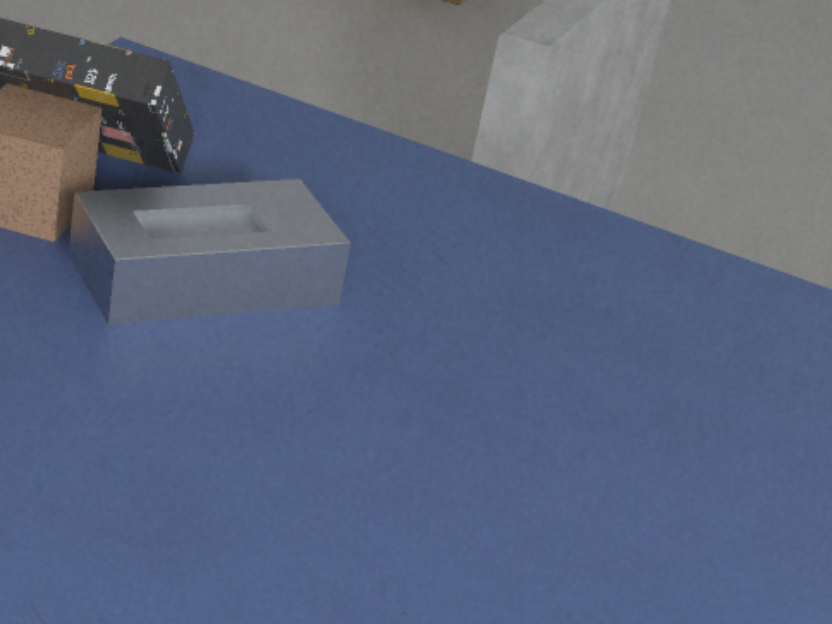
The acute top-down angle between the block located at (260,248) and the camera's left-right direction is 25 degrees.
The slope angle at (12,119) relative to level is 0 degrees.
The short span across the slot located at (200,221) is 2.5 centimeters.
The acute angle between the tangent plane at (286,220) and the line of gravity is 90 degrees.
